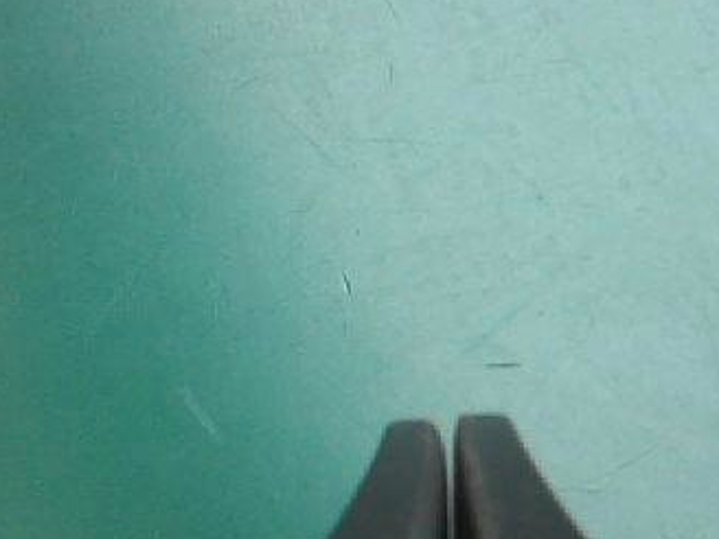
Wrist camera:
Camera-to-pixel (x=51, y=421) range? 315 millimetres.
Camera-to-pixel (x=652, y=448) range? 297 millimetres.
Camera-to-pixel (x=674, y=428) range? 298 millimetres.
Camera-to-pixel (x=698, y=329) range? 304 millimetres.
